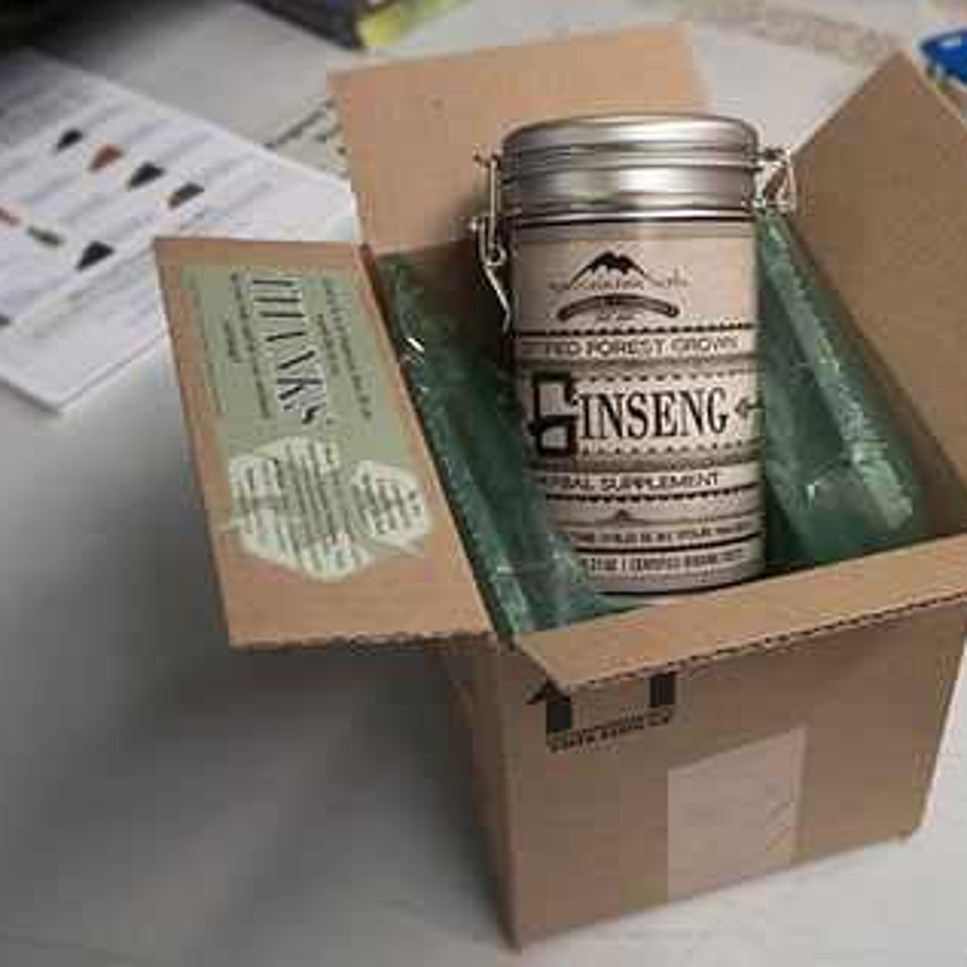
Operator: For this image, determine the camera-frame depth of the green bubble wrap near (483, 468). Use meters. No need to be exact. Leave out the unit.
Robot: 0.66
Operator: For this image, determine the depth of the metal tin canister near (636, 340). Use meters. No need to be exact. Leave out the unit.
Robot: 0.60
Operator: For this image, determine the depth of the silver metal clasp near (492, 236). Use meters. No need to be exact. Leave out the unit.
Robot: 0.65
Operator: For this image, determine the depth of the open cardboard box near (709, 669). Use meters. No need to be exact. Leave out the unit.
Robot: 0.55
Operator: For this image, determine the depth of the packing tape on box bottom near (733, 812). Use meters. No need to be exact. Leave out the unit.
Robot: 0.60
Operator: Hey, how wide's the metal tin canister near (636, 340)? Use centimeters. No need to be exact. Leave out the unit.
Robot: 8
